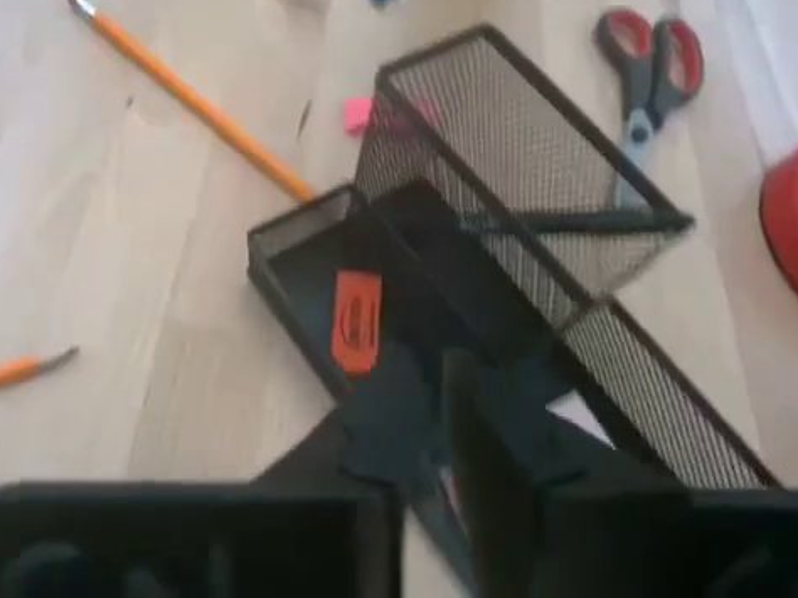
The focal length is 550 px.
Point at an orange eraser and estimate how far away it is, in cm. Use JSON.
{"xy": [357, 304], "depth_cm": 24.3}
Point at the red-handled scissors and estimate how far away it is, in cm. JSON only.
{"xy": [652, 53], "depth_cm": 35.5}
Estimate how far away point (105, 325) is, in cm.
22.4
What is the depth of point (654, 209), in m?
0.176
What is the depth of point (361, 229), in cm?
24.4
